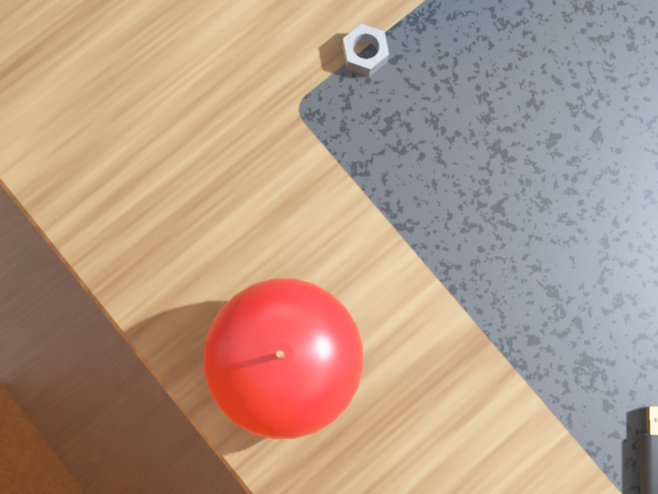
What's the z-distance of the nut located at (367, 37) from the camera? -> roughly 397mm
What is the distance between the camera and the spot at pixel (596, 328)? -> roughly 382mm
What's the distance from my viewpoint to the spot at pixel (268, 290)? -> roughly 334mm
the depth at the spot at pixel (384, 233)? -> roughly 388mm
